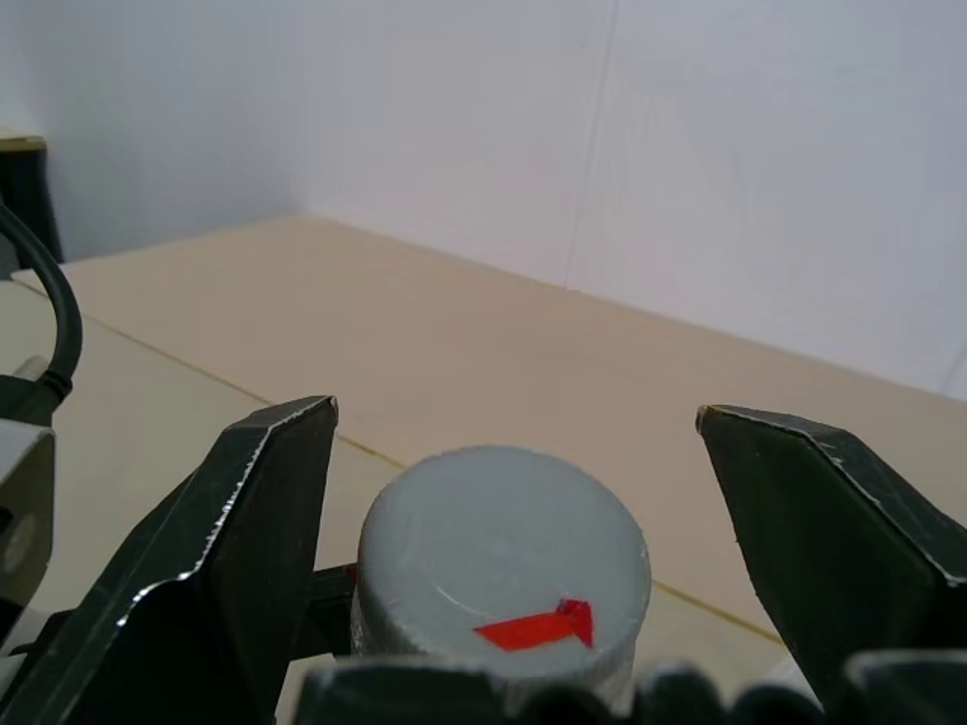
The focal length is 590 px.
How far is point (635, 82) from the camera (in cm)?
58.0
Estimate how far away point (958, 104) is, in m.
0.478
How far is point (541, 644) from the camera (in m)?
0.069
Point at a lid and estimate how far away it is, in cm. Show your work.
Location: (499, 550)
Edge pixels: (361, 539), (647, 607)
Size in the image = √((647 − 361)² + (607 − 539)²) = 294 px
True size ≈ 3.9 cm
Distance = focal length × true size / size in the image = 590 × 3.9 / 294 = 7.8 cm
